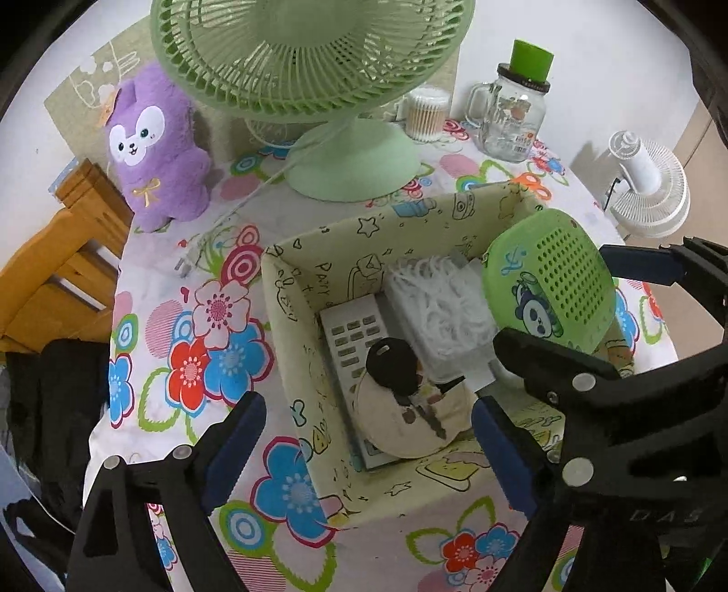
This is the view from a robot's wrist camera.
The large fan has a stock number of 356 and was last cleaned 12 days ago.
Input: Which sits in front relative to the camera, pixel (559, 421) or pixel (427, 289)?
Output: Pixel (559, 421).
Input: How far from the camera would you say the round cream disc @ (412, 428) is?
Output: ~16.5 cm.
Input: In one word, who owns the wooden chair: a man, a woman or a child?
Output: Unknown
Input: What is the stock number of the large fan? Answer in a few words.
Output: Stock number 356
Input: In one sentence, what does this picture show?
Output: A robot gripper reaches over a patterned box of small items on a flowery tablecloth, with a fan, a plush toy and a jar behind it.
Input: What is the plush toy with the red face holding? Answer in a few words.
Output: Its face is white, not red.
